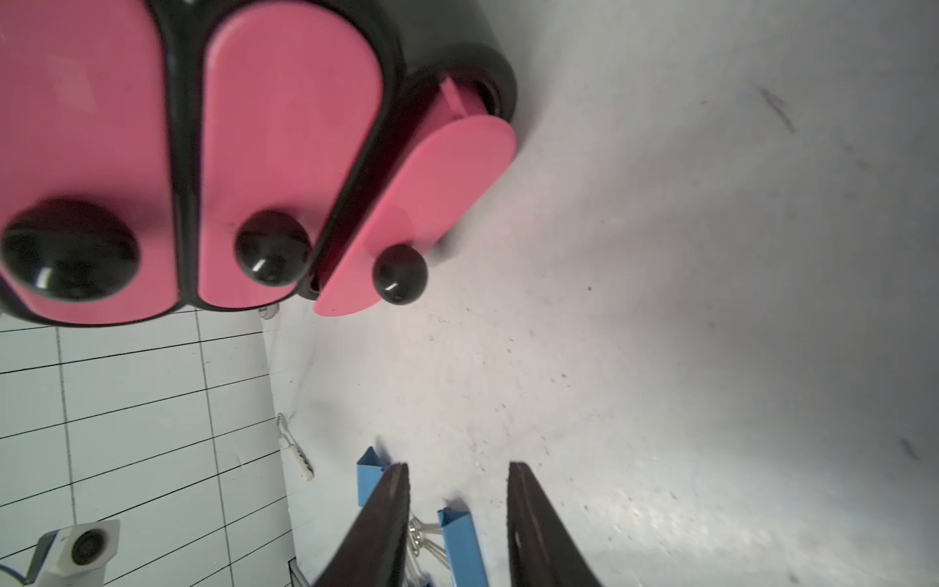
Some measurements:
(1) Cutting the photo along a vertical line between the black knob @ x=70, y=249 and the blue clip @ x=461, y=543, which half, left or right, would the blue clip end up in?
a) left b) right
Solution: b) right
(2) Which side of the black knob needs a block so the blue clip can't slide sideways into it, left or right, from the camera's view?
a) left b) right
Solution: b) right
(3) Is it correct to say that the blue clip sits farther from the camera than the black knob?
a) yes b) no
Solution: a) yes
